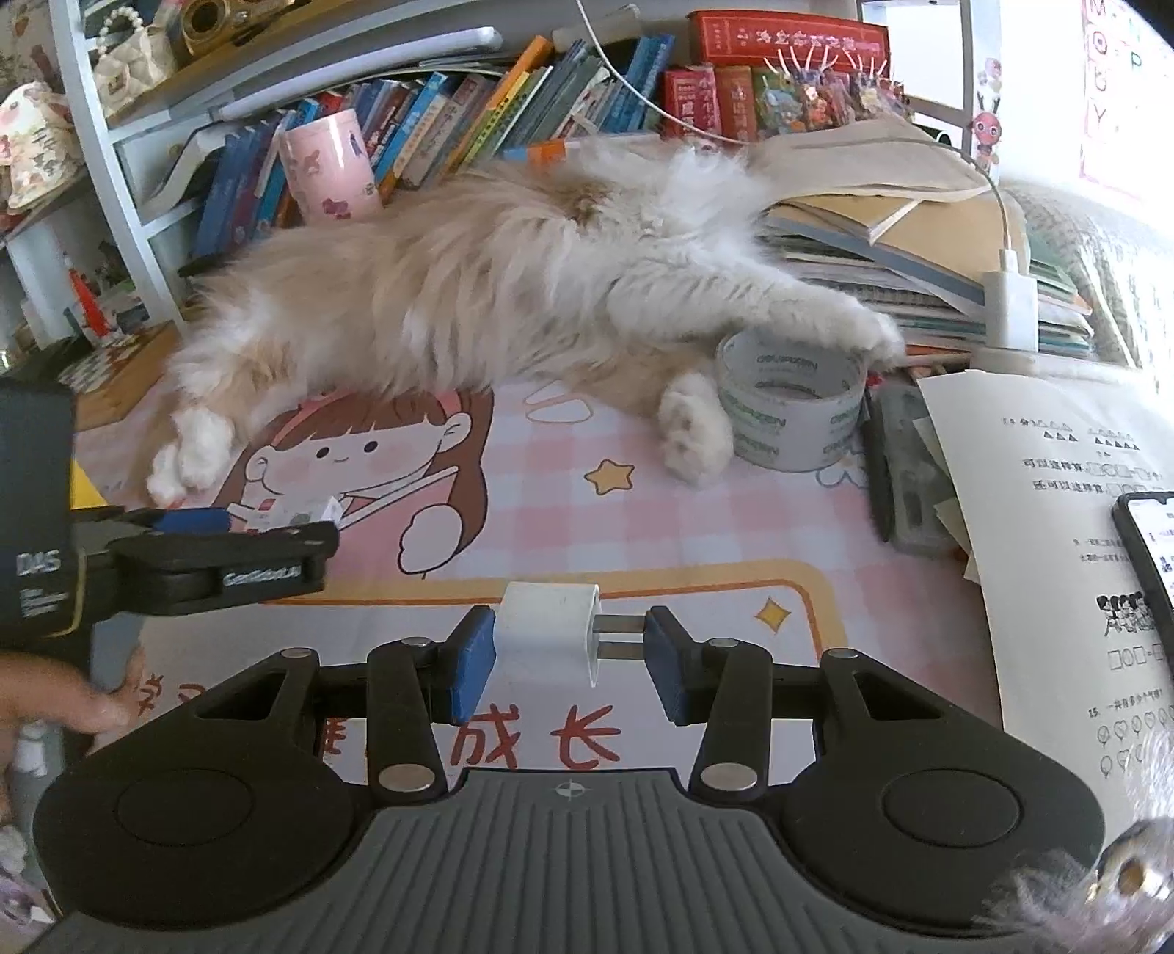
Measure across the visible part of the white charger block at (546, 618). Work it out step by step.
Physical size ≈ 2.7 cm
Edge pixels: (545, 684), (548, 583)
Size in pixels = √((548 − 545)² + (684 − 583)²) = 101 px
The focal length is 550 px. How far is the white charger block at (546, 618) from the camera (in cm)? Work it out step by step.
Depth = focal length × physical size / size in pixels = 550 × 2.7 / 101 = 14.7 cm
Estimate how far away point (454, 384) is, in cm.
35.0
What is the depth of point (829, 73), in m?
0.36
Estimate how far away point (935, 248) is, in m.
0.26
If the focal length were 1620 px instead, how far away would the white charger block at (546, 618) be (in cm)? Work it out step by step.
Depth = focal length × physical size / size in pixels = 1620 × 2.7 / 101 = 43.3 cm
